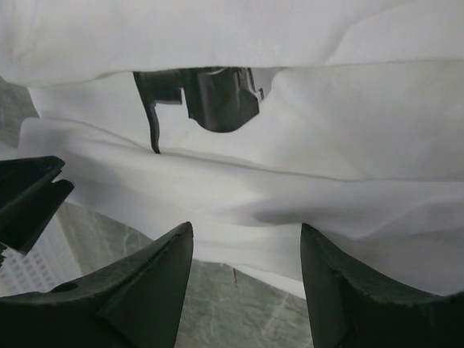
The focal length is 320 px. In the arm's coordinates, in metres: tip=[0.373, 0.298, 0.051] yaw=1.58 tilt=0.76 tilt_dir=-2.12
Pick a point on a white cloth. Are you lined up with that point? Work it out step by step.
White cloth: pixel (385, 155)
Spot straight below the gripper: (275, 210)
Error right in the picture ≈ 0.047 m
Error up in the picture ≈ 0.042 m
Picture right, in the arm's axes = (cos(yaw), sin(yaw)) = (cos(1.58), sin(1.58)) = (-0.009, 1.000)
Picture up, in the arm's axes = (-sin(yaw), cos(yaw)) = (-1.000, -0.009)
Move = error right × picture right + error up × picture up = 0.047 × (-0.009, 1.000) + 0.042 × (-1.000, -0.009) = (-0.042, 0.047) m
New position = tip + move = (0.373, 0.298) + (-0.042, 0.047) = (0.331, 0.345) m
Length of the move = √((-0.042)² + 0.047²) = 0.063 m
Lined up (within 0.02 m)? 0.063 ≥ 0.02, so no
